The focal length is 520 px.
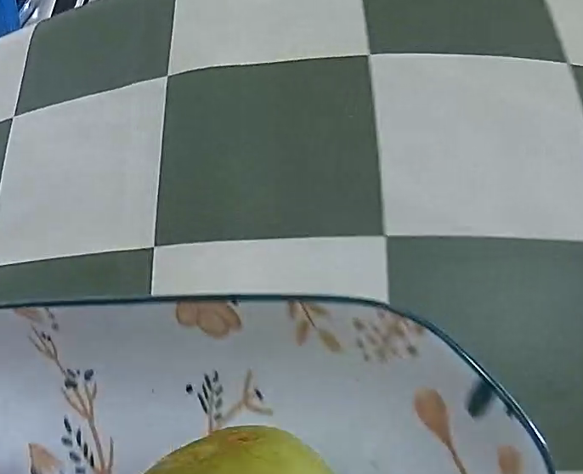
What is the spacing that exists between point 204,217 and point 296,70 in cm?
6.7

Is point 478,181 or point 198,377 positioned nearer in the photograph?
point 198,377

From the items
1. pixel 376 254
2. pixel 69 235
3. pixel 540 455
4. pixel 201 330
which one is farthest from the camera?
pixel 69 235

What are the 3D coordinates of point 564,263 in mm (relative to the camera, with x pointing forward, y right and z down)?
(155, 89, 3)

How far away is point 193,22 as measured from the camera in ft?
0.70

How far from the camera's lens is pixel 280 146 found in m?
0.18

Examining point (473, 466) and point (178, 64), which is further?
point (178, 64)

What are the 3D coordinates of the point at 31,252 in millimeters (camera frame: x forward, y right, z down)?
(190, -102, 2)

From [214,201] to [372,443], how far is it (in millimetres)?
96

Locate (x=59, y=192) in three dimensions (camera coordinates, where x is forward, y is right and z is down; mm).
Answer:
(196, -91, -22)

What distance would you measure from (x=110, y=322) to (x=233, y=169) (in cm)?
6.9

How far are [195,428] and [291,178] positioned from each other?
88 millimetres

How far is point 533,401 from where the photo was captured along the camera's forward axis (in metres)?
0.14

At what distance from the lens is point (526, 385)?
145 mm

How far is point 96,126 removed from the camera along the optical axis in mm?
204

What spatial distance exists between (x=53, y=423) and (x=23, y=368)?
2.2 centimetres

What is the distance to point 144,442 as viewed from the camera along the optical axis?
0.15 metres

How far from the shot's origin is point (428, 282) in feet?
0.53

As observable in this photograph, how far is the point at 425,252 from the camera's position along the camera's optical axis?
164 millimetres

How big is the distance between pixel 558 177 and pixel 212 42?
140 millimetres

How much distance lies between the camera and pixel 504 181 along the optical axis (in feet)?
0.55

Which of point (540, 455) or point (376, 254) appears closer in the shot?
point (540, 455)

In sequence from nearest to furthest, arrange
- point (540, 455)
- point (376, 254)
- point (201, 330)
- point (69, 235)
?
point (540, 455), point (201, 330), point (376, 254), point (69, 235)
